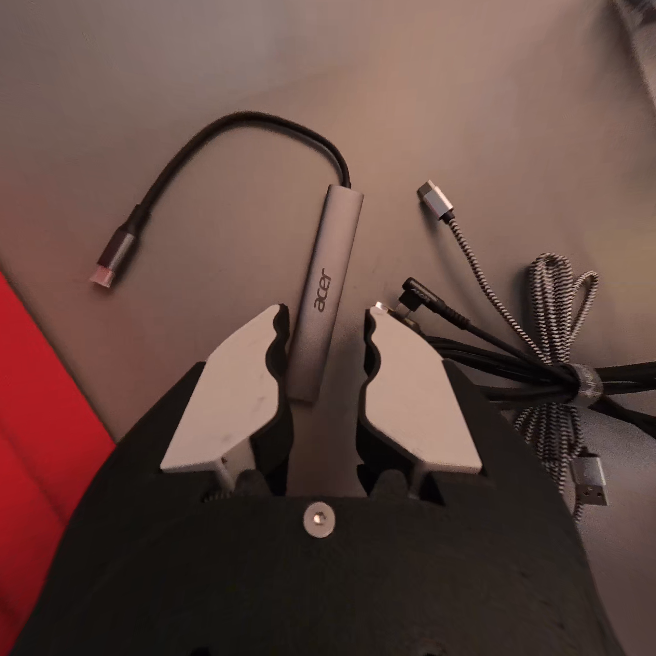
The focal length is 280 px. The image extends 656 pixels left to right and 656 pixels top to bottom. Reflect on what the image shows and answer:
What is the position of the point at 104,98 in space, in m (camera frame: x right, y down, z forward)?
(-0.119, -0.122, 0.146)

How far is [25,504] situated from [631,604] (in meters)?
0.33

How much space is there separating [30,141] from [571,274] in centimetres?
30.9

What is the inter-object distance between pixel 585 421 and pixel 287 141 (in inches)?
10.25

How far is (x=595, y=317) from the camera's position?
0.19 m

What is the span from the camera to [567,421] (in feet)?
0.54

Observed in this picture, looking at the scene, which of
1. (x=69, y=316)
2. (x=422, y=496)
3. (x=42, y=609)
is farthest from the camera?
(x=69, y=316)

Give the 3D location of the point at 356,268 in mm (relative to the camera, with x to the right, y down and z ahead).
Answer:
(17, -36, 165)

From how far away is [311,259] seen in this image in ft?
0.51

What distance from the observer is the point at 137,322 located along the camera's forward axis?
0.14 m

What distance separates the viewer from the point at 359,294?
164 millimetres

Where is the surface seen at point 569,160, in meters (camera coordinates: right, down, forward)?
(0.167, -0.116, 0.190)

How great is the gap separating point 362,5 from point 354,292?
0.587ft

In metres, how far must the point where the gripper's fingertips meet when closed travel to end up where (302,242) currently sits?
0.05

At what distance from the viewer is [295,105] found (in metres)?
0.16

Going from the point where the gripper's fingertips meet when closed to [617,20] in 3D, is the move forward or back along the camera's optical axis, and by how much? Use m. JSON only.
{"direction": "forward", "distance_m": 0.056}

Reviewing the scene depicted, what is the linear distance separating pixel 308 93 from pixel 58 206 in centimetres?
15.0

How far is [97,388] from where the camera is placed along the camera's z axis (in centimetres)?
14.0

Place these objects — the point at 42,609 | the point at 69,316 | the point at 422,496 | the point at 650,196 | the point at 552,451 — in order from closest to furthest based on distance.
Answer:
1. the point at 42,609
2. the point at 422,496
3. the point at 69,316
4. the point at 552,451
5. the point at 650,196

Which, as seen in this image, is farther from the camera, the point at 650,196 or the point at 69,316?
the point at 650,196

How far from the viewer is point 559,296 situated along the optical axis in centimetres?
17.0

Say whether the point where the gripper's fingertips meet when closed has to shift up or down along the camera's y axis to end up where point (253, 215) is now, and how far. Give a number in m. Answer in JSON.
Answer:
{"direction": "up", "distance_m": 0.055}

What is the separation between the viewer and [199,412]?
75mm

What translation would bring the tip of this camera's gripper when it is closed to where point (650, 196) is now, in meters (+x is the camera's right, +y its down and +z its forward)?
(0.234, -0.086, 0.055)

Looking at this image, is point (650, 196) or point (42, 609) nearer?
point (42, 609)

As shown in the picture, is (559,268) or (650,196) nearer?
(559,268)

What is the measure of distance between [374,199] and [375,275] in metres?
0.05
